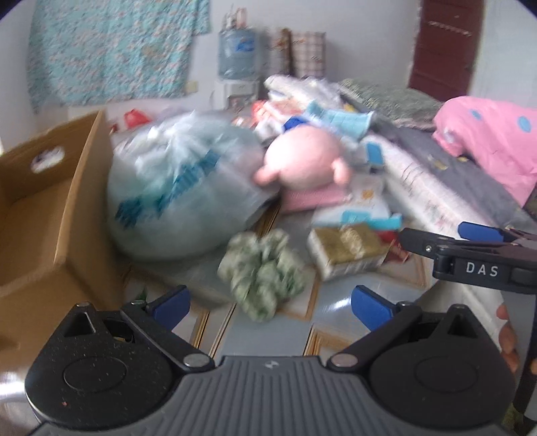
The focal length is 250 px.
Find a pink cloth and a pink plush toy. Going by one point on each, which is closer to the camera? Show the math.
Pink cloth: pixel (463, 132), depth ≈ 45.2 cm
Pink plush toy: pixel (302, 158), depth ≈ 25.6 cm
Compare the depths: 25.6 < 45.2
Closer to the camera: pink plush toy
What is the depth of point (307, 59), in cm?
152.2
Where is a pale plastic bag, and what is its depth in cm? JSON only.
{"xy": [183, 191], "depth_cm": 22.1}
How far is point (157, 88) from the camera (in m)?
1.410
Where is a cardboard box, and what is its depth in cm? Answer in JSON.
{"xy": [56, 253], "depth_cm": 10.6}
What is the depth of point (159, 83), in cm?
139.5
